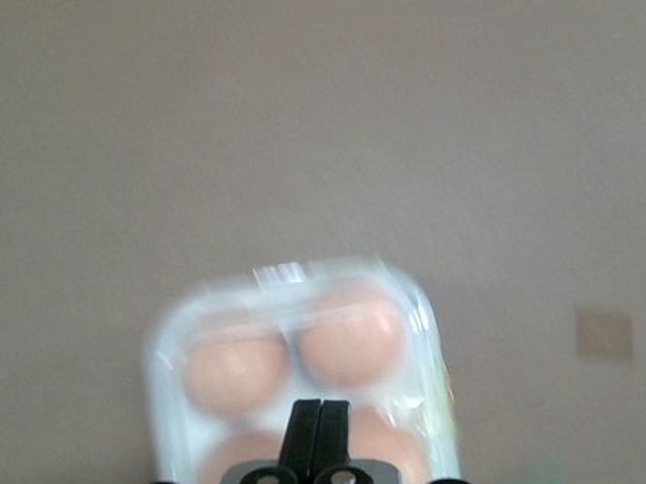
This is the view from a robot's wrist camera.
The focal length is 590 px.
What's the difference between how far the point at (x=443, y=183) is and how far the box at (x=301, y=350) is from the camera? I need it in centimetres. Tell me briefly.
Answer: 4.7 cm, approximately.
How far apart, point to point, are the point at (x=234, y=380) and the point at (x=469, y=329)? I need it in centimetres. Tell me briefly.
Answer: It's about 11.1 cm.
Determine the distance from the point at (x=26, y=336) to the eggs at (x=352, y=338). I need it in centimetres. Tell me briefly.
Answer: 13.6 cm
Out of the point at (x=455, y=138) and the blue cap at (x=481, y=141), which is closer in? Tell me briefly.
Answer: I don't see the blue cap anywhere in the frame.
